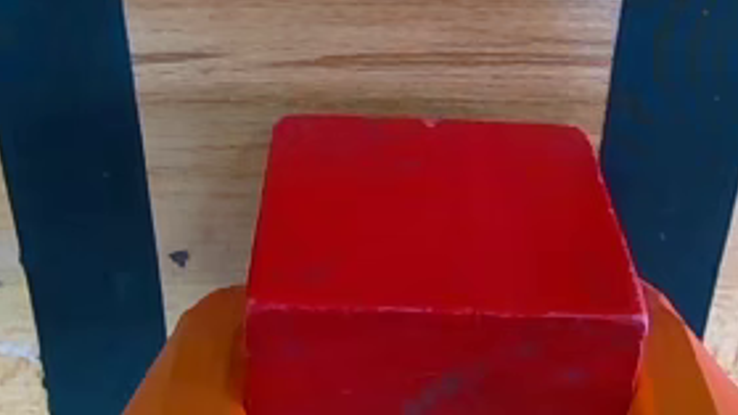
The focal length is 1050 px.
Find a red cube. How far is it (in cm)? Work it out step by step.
Position in the image: (443, 292)
Edge pixels: (246, 340), (640, 355)
Size in the image = √((640 - 246)² + (355 - 340)²) = 394 px
Real size ≈ 4.0 cm
Distance from the camera = focal length · real size / size in the image = 1050 · 4.0 / 394 = 10.7 cm
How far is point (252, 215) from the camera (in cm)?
14.7
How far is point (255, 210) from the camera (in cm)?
14.7
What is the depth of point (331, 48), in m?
0.13
